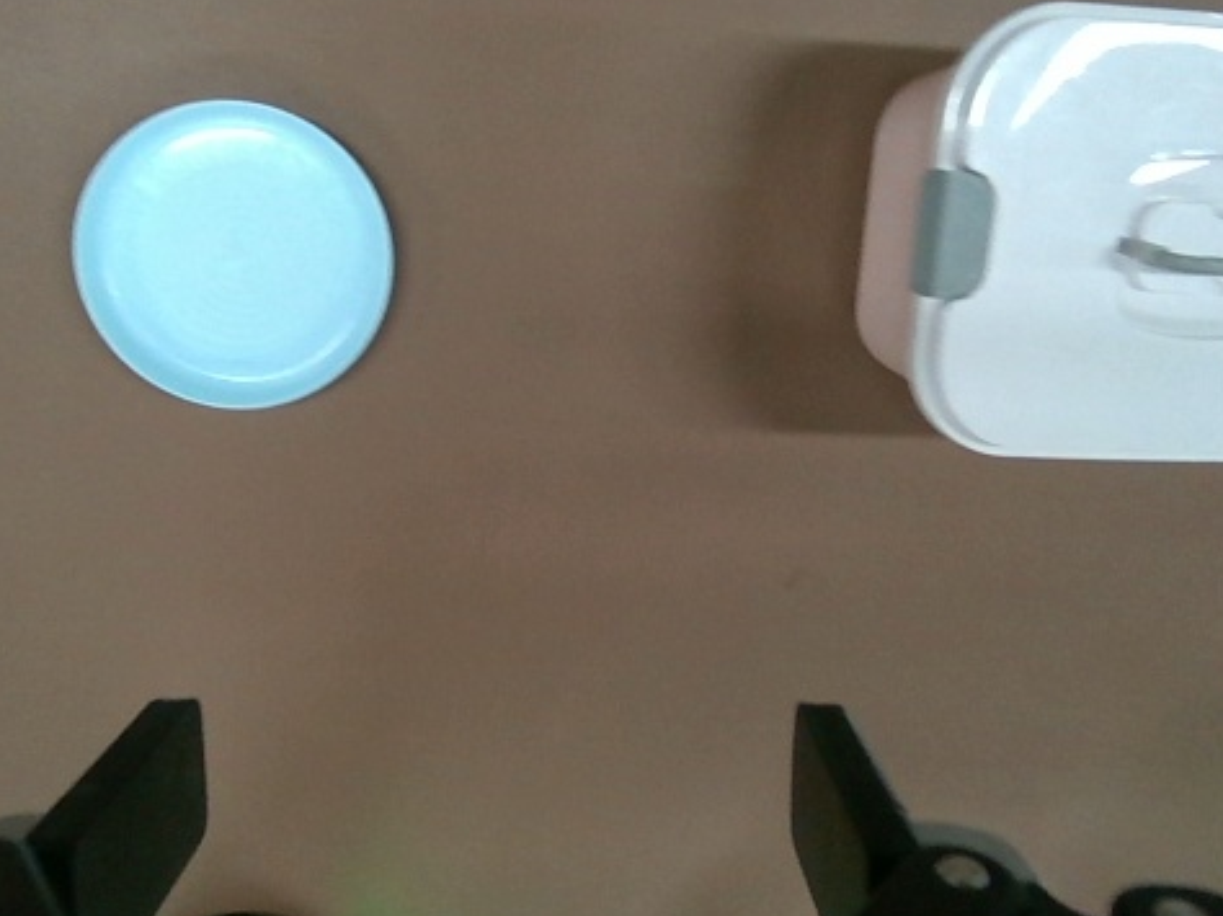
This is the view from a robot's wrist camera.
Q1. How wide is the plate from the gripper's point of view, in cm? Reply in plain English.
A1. About 19 centimeters.

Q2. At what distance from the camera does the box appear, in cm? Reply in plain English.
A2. That's 53 centimeters.

